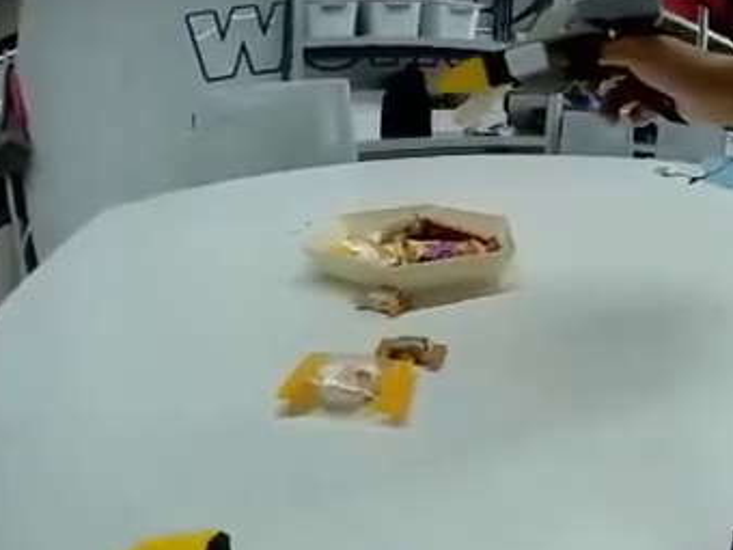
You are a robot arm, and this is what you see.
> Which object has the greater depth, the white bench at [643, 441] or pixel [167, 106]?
pixel [167, 106]
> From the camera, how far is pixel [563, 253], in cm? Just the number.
46.5
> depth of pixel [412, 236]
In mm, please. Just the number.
474
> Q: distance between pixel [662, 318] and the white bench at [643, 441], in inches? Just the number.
6.4
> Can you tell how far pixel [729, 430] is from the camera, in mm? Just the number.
183
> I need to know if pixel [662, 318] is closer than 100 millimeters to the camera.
no
